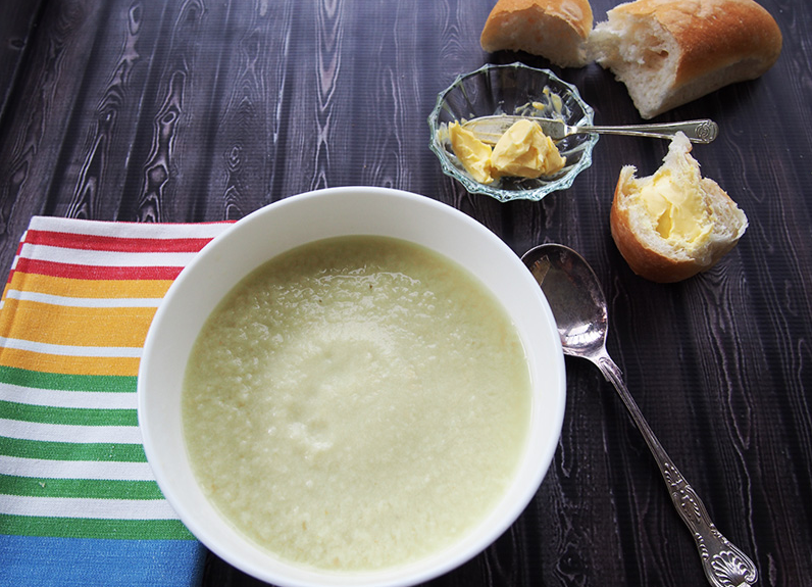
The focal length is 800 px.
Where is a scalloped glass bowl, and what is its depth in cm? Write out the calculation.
Location: (512, 100)
Endpoints: (435, 106), (596, 141)
Size in the image = sqrt((596 - 435)**2 + (141 - 106)**2) = 165 px
Actual size ~ 10.0 cm
Distance = focal length * actual size / size in the image = 800 * 10.0 / 165 = 48.5 cm
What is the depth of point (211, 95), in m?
0.503
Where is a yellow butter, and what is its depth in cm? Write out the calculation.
Location: (676, 206)
Endpoints: (656, 173), (700, 242)
Size in the image = sqrt((700 - 656)**2 + (242 - 173)**2) = 82 px
Actual size ~ 4.4 cm
Distance = focal length * actual size / size in the image = 800 * 4.4 / 82 = 42.9 cm
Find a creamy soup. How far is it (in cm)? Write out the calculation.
Location: (357, 404)
Endpoints: (189, 447), (525, 358)
Size in the image = sqrt((525 - 189)**2 + (447 - 358)**2) = 348 px
Actual size ~ 15.7 cm
Distance = focal length * actual size / size in the image = 800 * 15.7 / 348 = 36.1 cm
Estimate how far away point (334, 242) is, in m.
0.396
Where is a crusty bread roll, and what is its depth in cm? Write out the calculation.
Location: (673, 218)
Endpoints: (617, 183), (727, 251)
Size in the image = sqrt((727 - 617)**2 + (251 - 183)**2) = 129 px
Actual size ~ 7.0 cm
Distance = focal length * actual size / size in the image = 800 * 7.0 / 129 = 43.4 cm
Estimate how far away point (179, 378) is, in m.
0.364
